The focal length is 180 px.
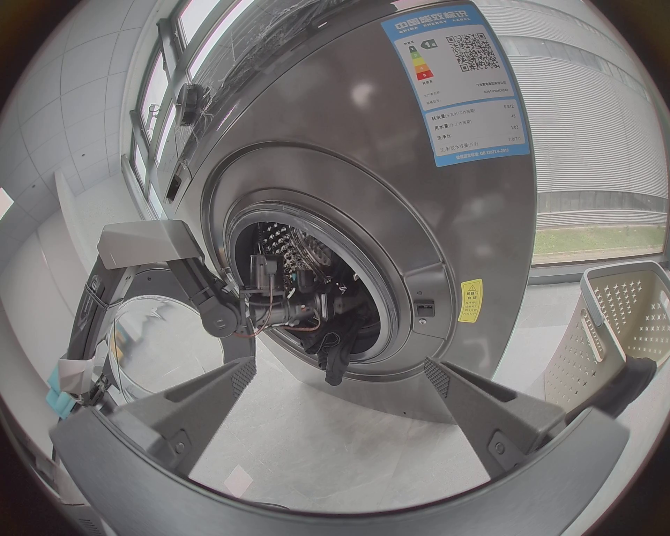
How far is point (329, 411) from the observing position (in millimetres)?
510

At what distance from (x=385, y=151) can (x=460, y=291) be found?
0.441 ft

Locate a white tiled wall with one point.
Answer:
[62,105]

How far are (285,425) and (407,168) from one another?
0.776 metres

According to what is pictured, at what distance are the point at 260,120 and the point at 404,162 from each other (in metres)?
0.134

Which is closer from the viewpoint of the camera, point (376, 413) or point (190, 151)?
point (190, 151)

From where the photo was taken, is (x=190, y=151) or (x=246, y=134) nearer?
(x=246, y=134)

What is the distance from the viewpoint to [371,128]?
0.346 ft

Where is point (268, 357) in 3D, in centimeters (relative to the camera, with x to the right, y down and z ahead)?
(-33.6, 45.5, 82.3)

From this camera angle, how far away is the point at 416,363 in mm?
243

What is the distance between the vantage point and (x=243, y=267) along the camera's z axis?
344mm

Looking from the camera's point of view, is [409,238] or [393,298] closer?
[409,238]

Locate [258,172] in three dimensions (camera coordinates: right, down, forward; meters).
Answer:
(-0.085, -0.106, 0.178)

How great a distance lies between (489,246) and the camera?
112 mm

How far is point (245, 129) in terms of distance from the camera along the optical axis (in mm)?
142

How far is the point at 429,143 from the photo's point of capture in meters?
0.096

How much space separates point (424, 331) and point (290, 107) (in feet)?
0.880

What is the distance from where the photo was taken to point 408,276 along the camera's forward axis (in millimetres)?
173
